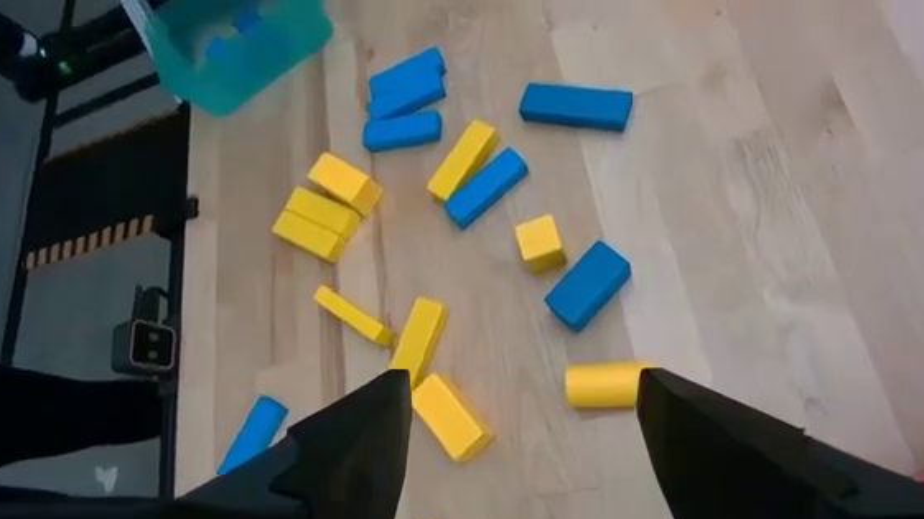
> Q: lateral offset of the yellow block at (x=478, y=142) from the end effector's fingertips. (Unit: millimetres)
Left: 11 millimetres.
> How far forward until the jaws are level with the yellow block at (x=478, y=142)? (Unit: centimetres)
38.0 centimetres.
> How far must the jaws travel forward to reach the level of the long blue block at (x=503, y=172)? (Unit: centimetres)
35.5 centimetres.
